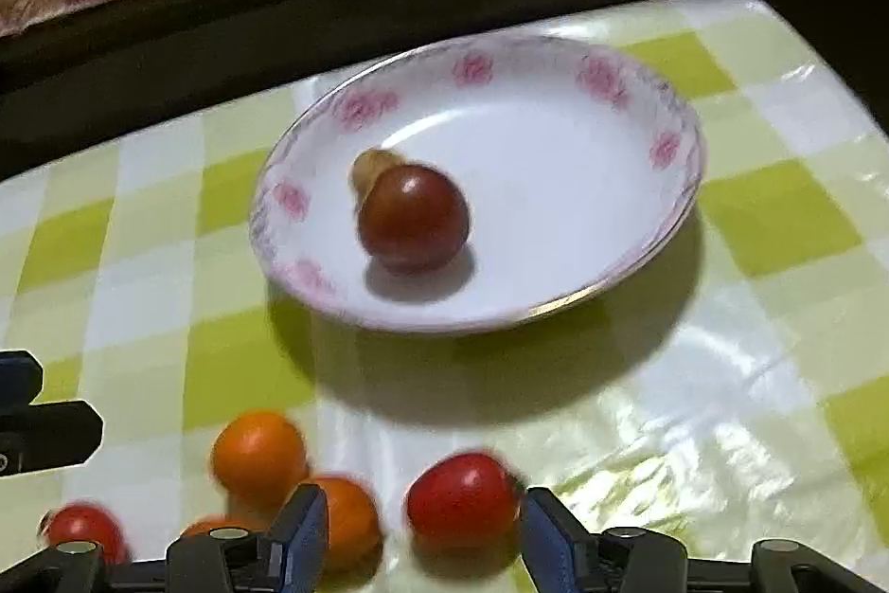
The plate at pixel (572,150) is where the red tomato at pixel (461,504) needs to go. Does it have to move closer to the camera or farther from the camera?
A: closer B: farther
B

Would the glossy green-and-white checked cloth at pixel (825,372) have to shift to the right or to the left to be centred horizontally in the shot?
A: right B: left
B

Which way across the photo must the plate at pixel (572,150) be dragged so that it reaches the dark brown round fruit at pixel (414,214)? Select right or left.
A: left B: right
A

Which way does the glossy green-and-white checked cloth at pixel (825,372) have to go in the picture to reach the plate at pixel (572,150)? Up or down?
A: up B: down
A

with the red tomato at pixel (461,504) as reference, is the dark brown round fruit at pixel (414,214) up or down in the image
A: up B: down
A

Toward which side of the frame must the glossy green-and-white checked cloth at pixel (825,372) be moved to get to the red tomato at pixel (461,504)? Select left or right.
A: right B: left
B

